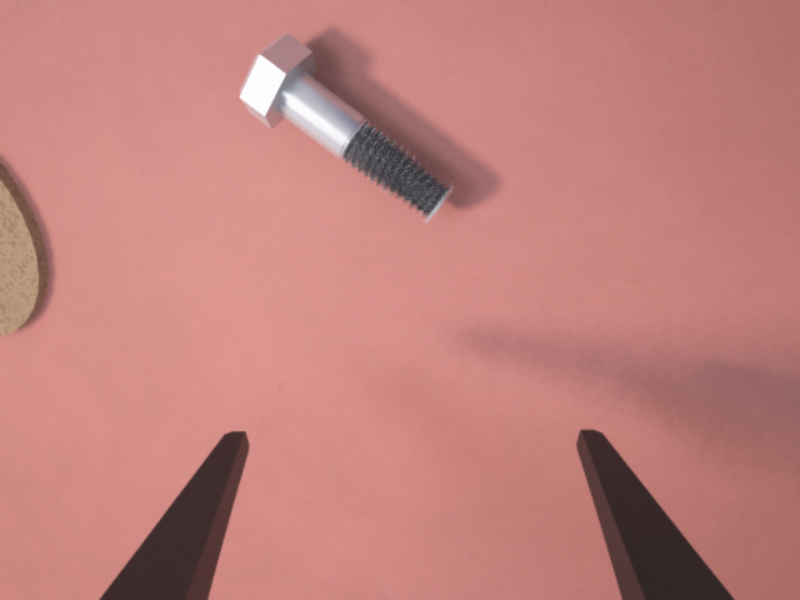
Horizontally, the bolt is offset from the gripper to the left.
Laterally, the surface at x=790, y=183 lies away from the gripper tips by 8.6 cm to the right.
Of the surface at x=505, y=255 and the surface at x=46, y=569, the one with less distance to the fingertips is the surface at x=505, y=255.
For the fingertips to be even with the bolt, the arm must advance 4.3 cm.
